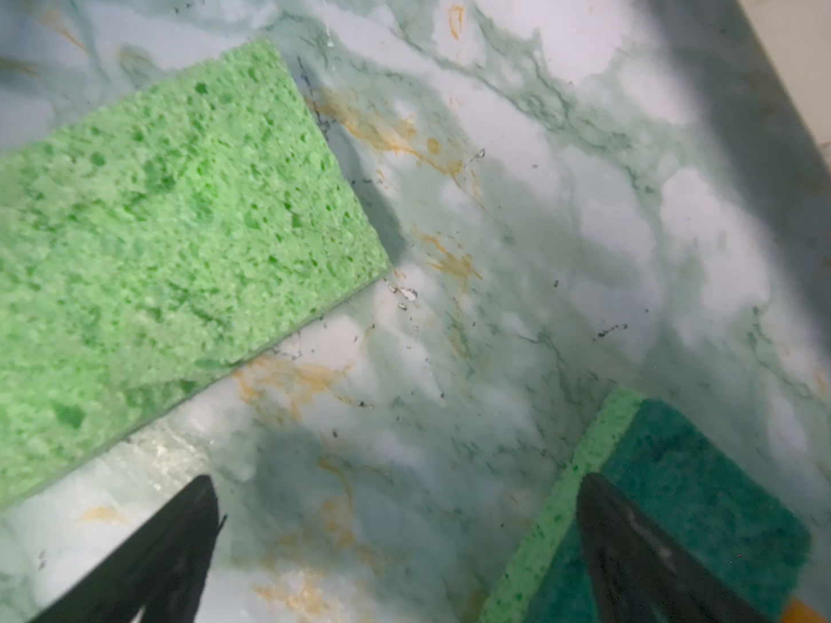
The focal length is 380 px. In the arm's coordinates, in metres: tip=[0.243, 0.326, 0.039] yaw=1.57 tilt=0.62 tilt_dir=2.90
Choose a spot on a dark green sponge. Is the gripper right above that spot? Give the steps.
Dark green sponge: pixel (677, 494)
Going straight down, the gripper lands at: (378, 458)
Offset right in the image ≈ 0.084 m
Offset up in the image ≈ -0.007 m
Image right, in the arm's axes = (cos(yaw), sin(yaw)) = (cos(1.57), sin(1.57)) = (0.001, 1.000)
Image up, in the arm's axes = (-sin(yaw), cos(yaw)) = (-1.000, 0.001)
Move = offset right × image right + offset up × image up = 0.084 × (0.001, 1.000) + (-0.007) × (-1.000, 0.001) = (0.007, 0.084) m
New position = tip + move = (0.243, 0.326) + (0.007, 0.084) = (0.250, 0.410) m
Length of the move = √(0.007² + 0.084²) = 0.084 m
Lined up (within 0.02 m)? 0.084 ≥ 0.02, so no
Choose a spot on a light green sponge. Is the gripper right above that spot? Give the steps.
Light green sponge: pixel (102, 275)
Going straight down, the gripper lands at: (378, 458)
Offset right in the image ≈ -0.072 m
Offset up in the image ≈ 0.050 m
Image right, in the arm's axes = (cos(yaw), sin(yaw)) = (cos(1.57), sin(1.57)) = (0.001, 1.000)
Image up, in the arm's axes = (-sin(yaw), cos(yaw)) = (-1.000, 0.001)
Move = offset right × image right + offset up × image up = -0.072 × (0.001, 1.000) + 0.050 × (-1.000, 0.001) = (-0.050, -0.072) m
New position = tip + move = (0.243, 0.326) + (-0.050, -0.072) = (0.193, 0.254) m
Length of the move = √((-0.050)² + (-0.072)²) = 0.088 m
Lined up (within 0.02 m)? 0.088 ≥ 0.02, so no
